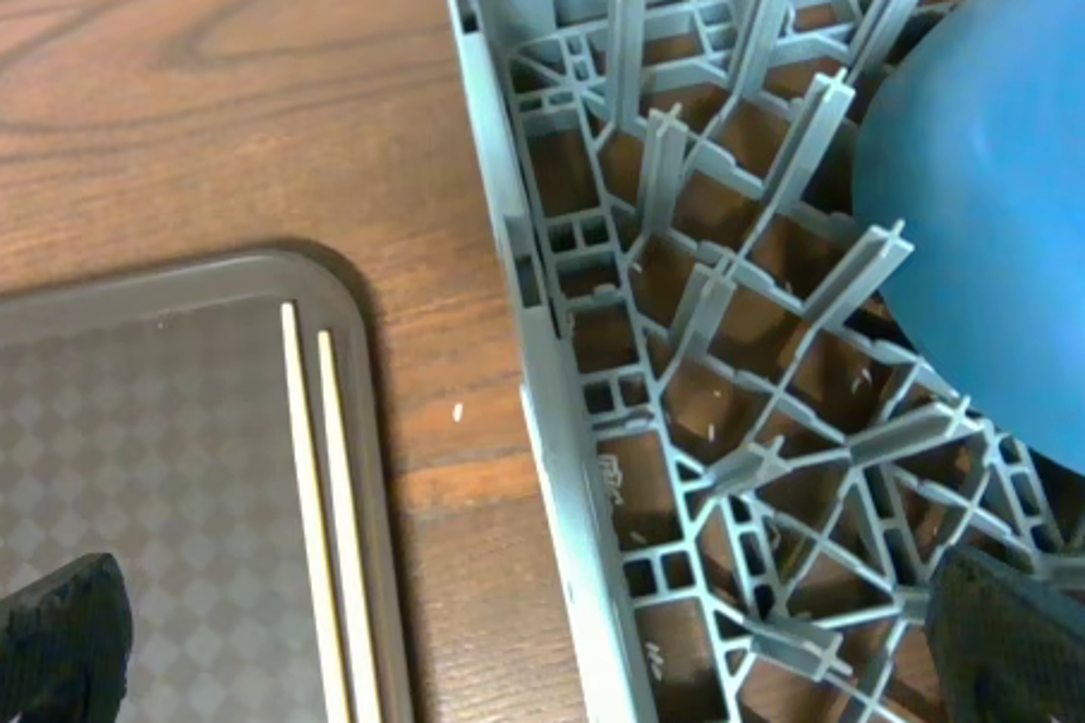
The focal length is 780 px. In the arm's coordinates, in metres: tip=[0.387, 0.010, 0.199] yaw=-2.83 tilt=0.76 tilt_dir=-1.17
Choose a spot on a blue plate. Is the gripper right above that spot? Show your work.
Blue plate: at (1081, 149)
Where the gripper would land: (569, 607)
Gap right in the image ≈ 0.147 m
Gap up in the image ≈ 0.123 m
Image right, in the arm's axes = (cos(yaw), sin(yaw)) = (cos(-2.83), sin(-2.83)) = (-0.952, -0.307)
Image up, in the arm's axes = (-sin(yaw), cos(yaw)) = (0.307, -0.952)
Move = gap right · image right + gap up · image up = 0.147 · (-0.952, -0.307) + 0.123 · (0.307, -0.952) = (-0.102, -0.162) m
Goal = tip + move = (0.387, 0.010) + (-0.102, -0.162) = (0.285, -0.152) m
Length of the move = √((-0.102)² + (-0.162)²) = 0.191 m
Lined up (within 0.02 m)? 0.191 ≥ 0.02, so no
